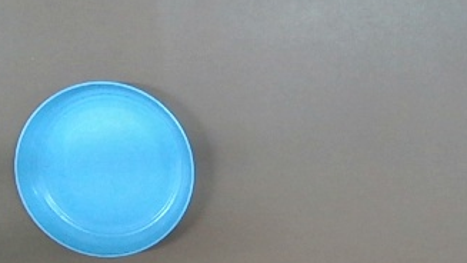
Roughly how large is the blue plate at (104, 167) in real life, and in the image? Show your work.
Actual size ≈ 19.8 cm
Opposite edges: (14, 169), (193, 169)
Size in the image = 193 − 14 = 179 px
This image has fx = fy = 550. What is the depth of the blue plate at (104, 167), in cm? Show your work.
Depth = focal length × actual size ÷ size in the image = 550 × 19.8 ÷ 179 = 60.8 cm
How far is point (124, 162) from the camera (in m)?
0.622
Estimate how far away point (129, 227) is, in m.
0.631
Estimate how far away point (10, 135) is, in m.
0.627
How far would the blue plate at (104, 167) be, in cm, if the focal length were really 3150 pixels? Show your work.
Depth = focal length × actual size ÷ size in the image = 3150 × 19.8 ÷ 179 = 348.4 cm
